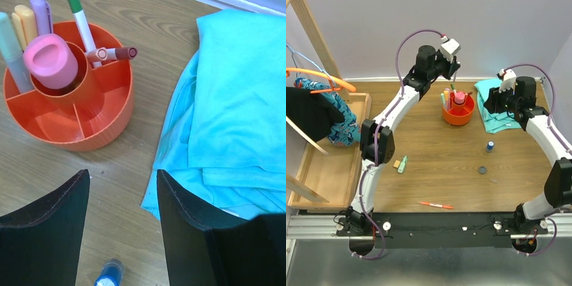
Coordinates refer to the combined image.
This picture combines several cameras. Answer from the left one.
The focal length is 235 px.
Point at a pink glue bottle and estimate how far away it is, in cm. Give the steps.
Pixel: (51, 57)
Opposite edges: (31, 74), (70, 50)
Apparent size = √((70 − 31)² + (74 − 50)²) = 46 px
True size ≈ 4.0 cm
Distance from the camera = focal length × true size / apparent size = 235 × 4.0 / 46 = 20.4 cm
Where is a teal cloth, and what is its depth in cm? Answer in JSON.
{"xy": [249, 107], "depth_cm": 32.1}
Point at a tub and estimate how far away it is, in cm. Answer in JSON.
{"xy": [71, 96], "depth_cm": 23.9}
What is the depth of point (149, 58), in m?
0.364
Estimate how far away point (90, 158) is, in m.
0.343
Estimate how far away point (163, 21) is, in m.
0.374
